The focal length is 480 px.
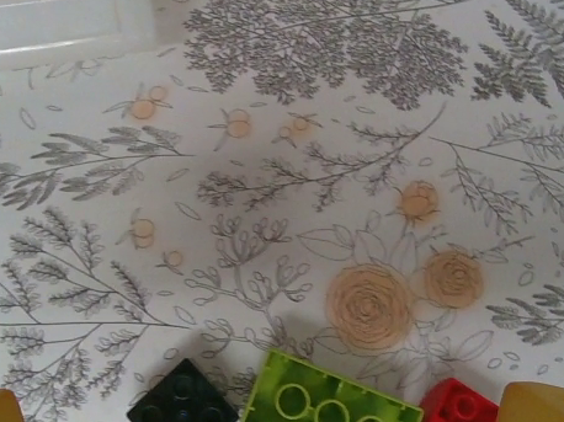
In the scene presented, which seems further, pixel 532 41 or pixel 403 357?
pixel 532 41

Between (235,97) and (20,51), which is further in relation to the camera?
(235,97)

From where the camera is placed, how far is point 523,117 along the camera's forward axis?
0.817ft

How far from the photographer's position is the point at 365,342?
21.1 centimetres

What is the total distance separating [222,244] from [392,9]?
0.510 feet

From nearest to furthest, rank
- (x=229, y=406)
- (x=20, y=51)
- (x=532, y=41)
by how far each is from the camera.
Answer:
(x=229, y=406)
(x=20, y=51)
(x=532, y=41)

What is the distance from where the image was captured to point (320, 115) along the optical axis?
0.788ft

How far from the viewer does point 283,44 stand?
25.0 cm

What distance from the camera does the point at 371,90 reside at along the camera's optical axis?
9.70 inches

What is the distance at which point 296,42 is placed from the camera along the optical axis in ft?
0.823

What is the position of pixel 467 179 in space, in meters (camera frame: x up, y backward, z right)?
(0.015, -0.237, 0.089)

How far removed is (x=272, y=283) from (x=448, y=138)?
11.3 cm

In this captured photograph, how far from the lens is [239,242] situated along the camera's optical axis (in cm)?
21.9

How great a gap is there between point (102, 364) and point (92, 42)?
0.459 ft

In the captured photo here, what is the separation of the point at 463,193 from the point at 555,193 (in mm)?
46

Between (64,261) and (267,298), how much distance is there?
0.093 metres

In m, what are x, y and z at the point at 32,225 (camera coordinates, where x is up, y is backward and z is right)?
(-0.007, -0.213, -0.114)

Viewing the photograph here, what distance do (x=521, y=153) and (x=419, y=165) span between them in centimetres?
5.2

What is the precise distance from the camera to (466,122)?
9.67 inches

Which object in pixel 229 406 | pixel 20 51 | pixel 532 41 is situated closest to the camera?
pixel 229 406

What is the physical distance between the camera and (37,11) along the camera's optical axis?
19.7cm

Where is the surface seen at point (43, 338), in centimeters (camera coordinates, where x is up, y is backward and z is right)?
(-5.5, -19.9, -10.3)
